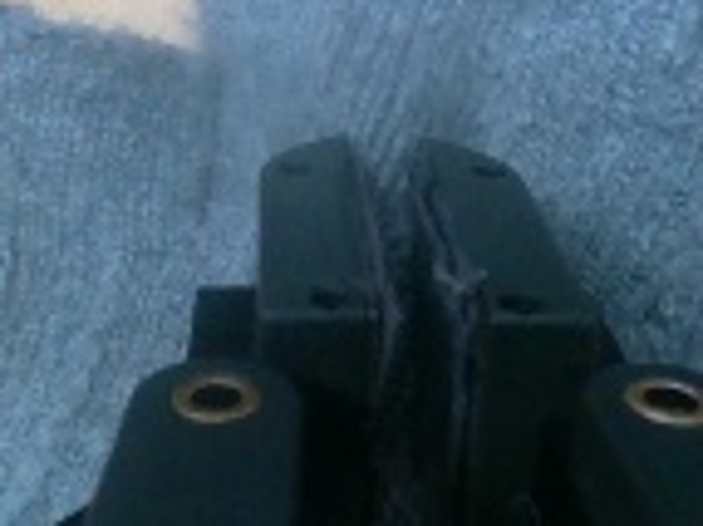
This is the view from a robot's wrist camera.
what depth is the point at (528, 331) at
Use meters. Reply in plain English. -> From the lens, the point at (528, 331) is about 0.071 m away.
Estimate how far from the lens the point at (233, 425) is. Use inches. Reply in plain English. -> From where the picture was taken, the point at (233, 425) is about 2.6 in away.
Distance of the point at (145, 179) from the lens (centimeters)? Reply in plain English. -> From where the picture was taken, the point at (145, 179) is about 11.0 cm away.
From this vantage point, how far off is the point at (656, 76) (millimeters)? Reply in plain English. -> The distance between the lens and the point at (656, 76) is 103 mm.
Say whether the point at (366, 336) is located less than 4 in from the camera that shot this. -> yes
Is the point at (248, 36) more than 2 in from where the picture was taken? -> yes
